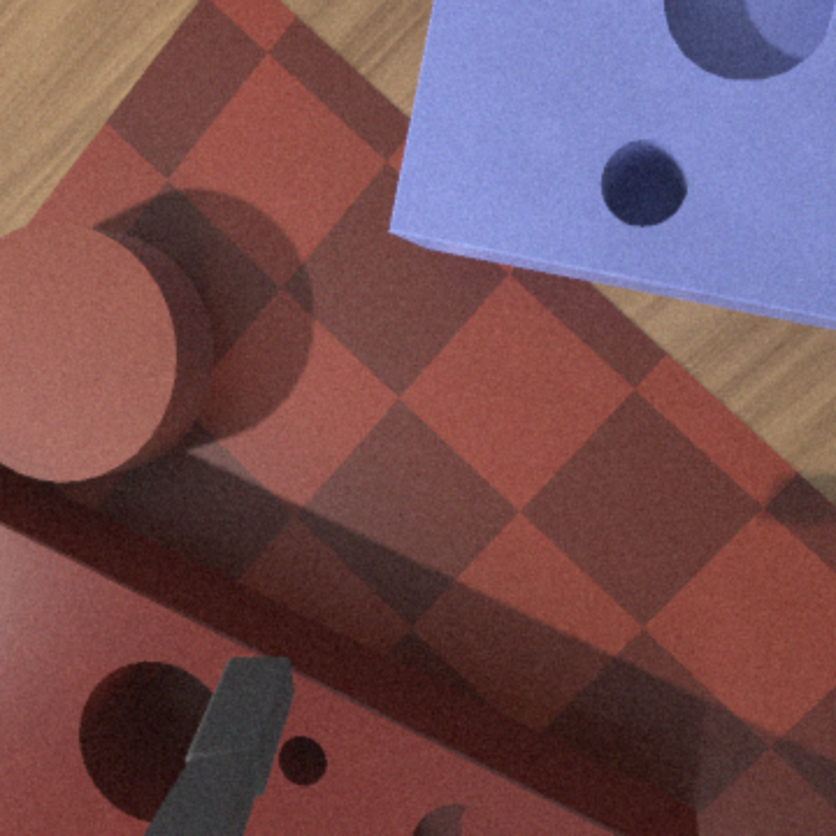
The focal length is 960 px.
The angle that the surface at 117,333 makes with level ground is 0 degrees.
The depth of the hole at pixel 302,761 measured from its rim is 0.9 centimeters.
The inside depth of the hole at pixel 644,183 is 2.1 centimeters.
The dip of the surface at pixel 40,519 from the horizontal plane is 90 degrees.
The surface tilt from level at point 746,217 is 0 degrees.
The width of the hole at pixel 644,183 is 1.4 centimeters.
